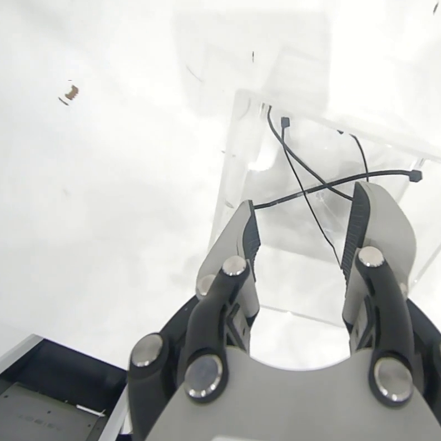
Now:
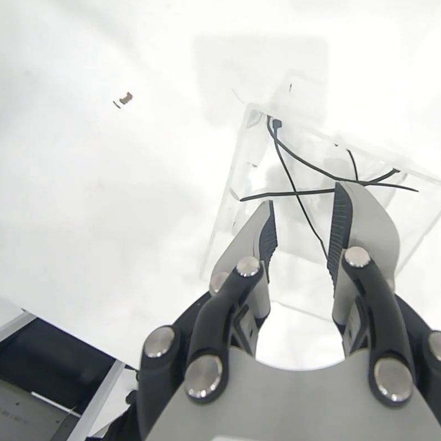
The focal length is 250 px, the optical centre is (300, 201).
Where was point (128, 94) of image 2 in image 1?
[73, 88]
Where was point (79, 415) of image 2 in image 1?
[107, 418]
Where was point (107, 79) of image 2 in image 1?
[47, 73]
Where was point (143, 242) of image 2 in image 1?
[124, 249]
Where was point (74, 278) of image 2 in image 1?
[63, 293]
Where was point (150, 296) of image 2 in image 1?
[144, 304]
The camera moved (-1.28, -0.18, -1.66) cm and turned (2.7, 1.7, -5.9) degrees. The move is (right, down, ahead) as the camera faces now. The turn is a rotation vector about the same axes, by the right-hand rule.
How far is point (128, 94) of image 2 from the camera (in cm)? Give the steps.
Same point in image 1: (73, 88)
Lens distortion: small
Without the rotation = (73, 88) rotated by (-2.7, -1.7, 5.9) degrees = (77, 76)
Shift in x = 77 − 128 = -51 px
Pixels from centre = 77 − 300 = -223 px
Depth = (focal length × move right − pixels from centre × move ahead) / shift = (250 × (-1.28) − (-223) × (-1.66)) / (-51) = (-320 − 370.18) / (-51) = -690.18 / (-51) = 13.5 cm
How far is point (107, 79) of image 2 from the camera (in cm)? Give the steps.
Same point in image 1: (47, 73)
Lens distortion: small
Without the rotation = (47, 73) rotated by (-2.7, -1.7, 5.9) degrees = (52, 58)
Shift in x = 52 − 107 = -55 px
Pixels from centre = 52 − 300 = -248 px
Depth = (focal length × move right − pixels from centre × move ahead) / shift = (250 × (-1.28) − (-248) × (-1.66)) / (-55) = (-320 − 411.68) / (-55) = -731.68 / (-55) = 13.3 cm
